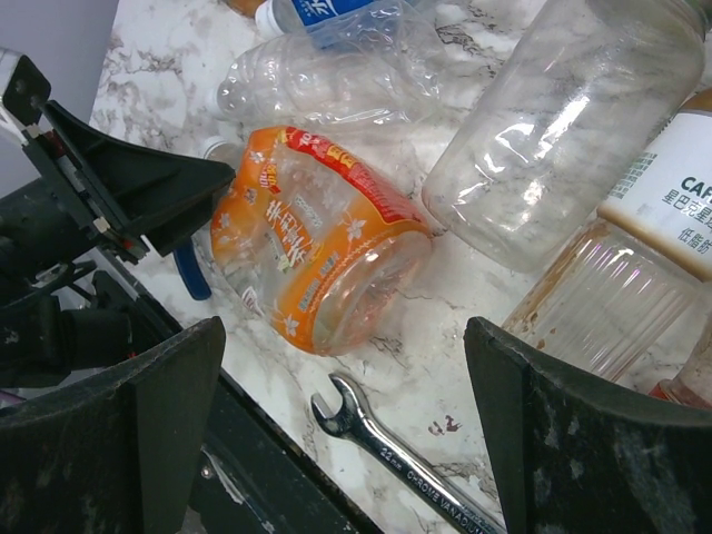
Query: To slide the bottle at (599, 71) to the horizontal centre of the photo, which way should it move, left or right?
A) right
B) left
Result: B
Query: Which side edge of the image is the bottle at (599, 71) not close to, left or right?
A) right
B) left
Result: B
